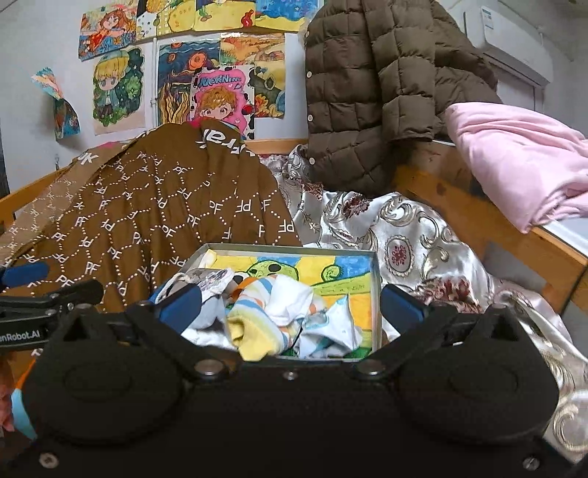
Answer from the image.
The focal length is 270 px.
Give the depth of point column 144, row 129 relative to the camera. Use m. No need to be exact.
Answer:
0.99 meters
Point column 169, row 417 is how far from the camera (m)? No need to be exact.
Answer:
0.04 meters
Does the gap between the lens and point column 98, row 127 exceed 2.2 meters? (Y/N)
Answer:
N
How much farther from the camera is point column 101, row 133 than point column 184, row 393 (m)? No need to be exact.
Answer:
0.88 meters
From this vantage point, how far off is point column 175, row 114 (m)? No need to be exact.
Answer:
1.01 meters
